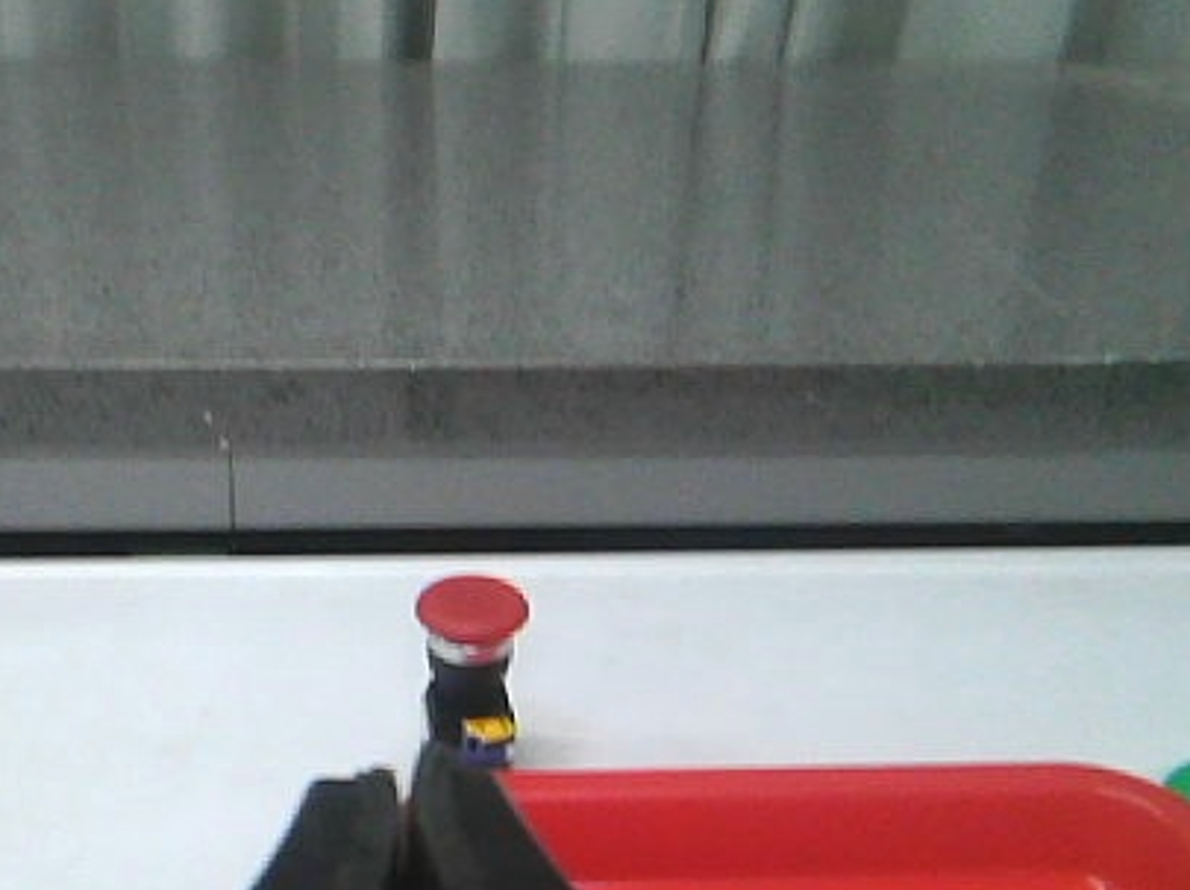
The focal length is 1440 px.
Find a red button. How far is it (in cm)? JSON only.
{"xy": [477, 612], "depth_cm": 48.5}
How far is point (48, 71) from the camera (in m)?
1.06
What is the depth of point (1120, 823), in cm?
46.9
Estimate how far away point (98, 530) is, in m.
0.64
